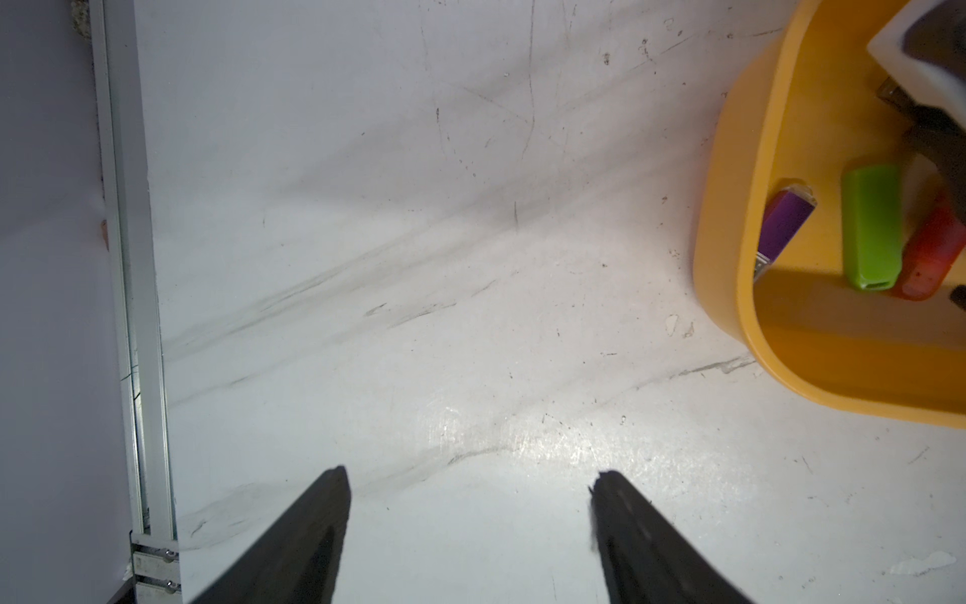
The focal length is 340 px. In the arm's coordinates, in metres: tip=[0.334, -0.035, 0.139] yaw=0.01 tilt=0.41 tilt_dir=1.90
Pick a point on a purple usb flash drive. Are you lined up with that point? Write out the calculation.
Purple usb flash drive: at (790, 208)
Where the gripper would land: (502, 365)
Error right in the image: about 0.147 m
Error up in the image: about 0.087 m
Image right, in the arm's axes = (cos(yaw), sin(yaw)) = (cos(0.01), sin(0.01)) = (1.000, 0.010)
Image up, in the arm's axes = (-sin(yaw), cos(yaw)) = (-0.010, 1.000)
Move = error right * image right + error up * image up = 0.147 * (1.000, 0.010) + 0.087 * (-0.010, 1.000) = (0.146, 0.088) m
Goal = tip + move = (0.334, -0.035) + (0.146, 0.088) = (0.480, 0.053) m
Length of the move = sqrt(0.146^2 + 0.088^2) = 0.170 m
Lined up (within 0.02 m)? 0.170 >= 0.02, so no
